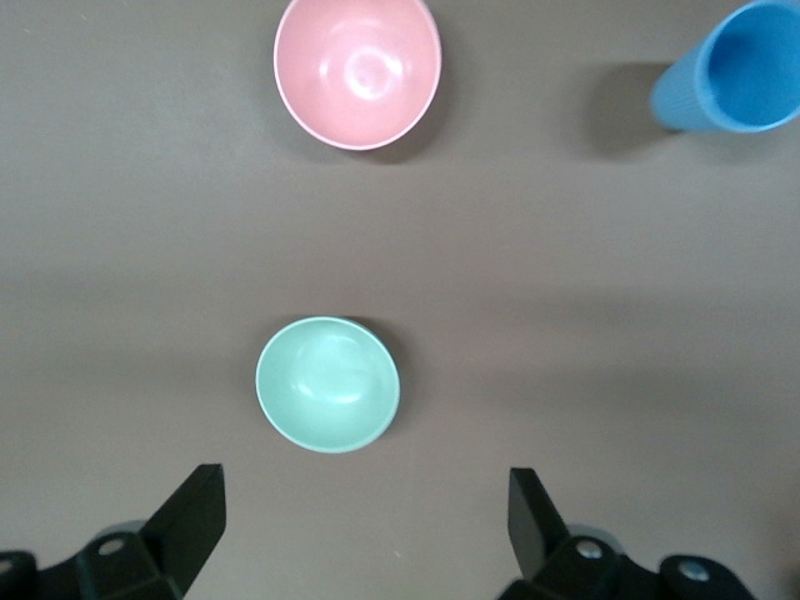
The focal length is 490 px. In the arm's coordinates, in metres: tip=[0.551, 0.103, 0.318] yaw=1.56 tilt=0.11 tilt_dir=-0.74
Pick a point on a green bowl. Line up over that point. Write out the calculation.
Green bowl: pixel (326, 375)
Going straight down, the gripper lands at: (412, 298)
Gap right in the picture: about -0.089 m
Gap up in the picture: about -0.081 m
Picture right, in the arm's axes = (cos(yaw), sin(yaw)) = (cos(1.56), sin(1.56)) = (0.011, 1.000)
Picture up, in the arm's axes = (-sin(yaw), cos(yaw)) = (-1.000, 0.011)
Move = gap right * picture right + gap up * picture up = -0.089 * (0.011, 1.000) + (-0.081) * (-1.000, 0.011) = (0.080, -0.090) m
Target = tip + move = (0.551, 0.103) + (0.080, -0.090) = (0.631, 0.013) m
Distance to move = sqrt(0.080^2 + (-0.090)^2) = 0.120 m
Lined up already (within 0.02 m)? 0.120 >= 0.02, so no
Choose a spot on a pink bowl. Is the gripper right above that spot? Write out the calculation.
Pink bowl: pixel (356, 61)
Going straight down, the gripper lands at: (412, 298)
Gap right in the picture: about -0.044 m
Gap up in the picture: about 0.216 m
Picture right, in the arm's axes = (cos(yaw), sin(yaw)) = (cos(1.56), sin(1.56)) = (0.011, 1.000)
Picture up, in the arm's axes = (-sin(yaw), cos(yaw)) = (-1.000, 0.011)
Move = gap right * picture right + gap up * picture up = -0.044 * (0.011, 1.000) + 0.216 * (-1.000, 0.011) = (-0.216, -0.042) m
Target = tip + move = (0.551, 0.103) + (-0.216, -0.042) = (0.335, 0.061) m
Distance to move = sqrt((-0.216)^2 + (-0.042)^2) = 0.220 m
Lined up (within 0.02 m)? 0.220 >= 0.02, so no
